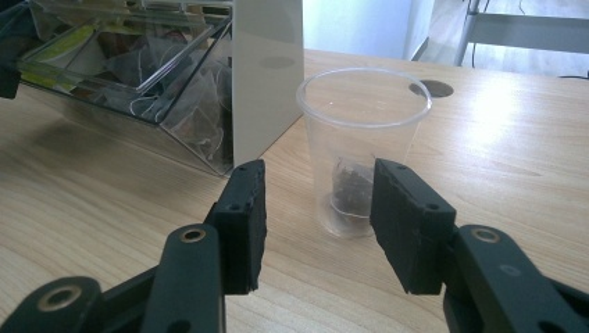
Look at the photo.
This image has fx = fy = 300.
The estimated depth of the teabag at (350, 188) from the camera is 17 centimetres.
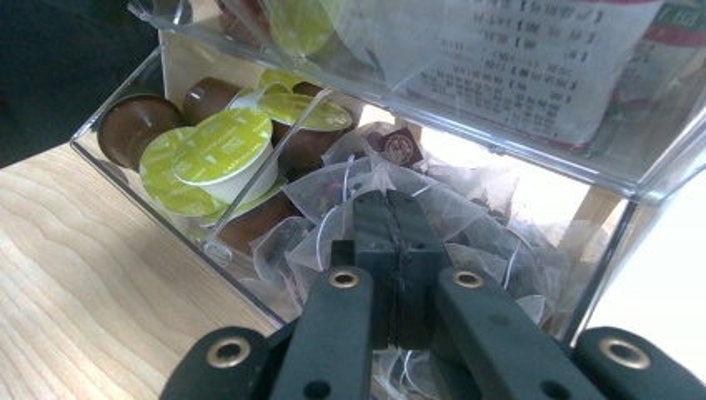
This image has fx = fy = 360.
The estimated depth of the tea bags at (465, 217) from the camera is 15 centimetres.
